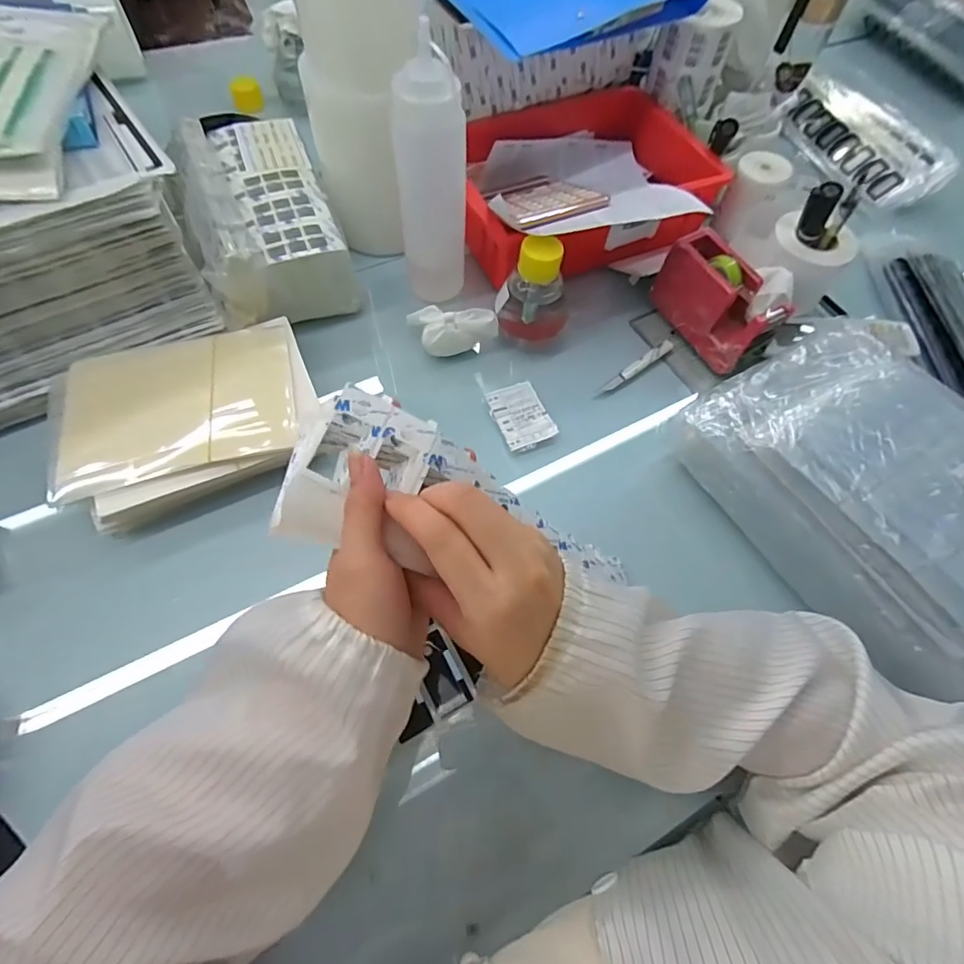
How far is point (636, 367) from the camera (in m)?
0.522
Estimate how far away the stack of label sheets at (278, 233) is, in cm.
52.8
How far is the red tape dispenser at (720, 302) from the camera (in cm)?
51.6
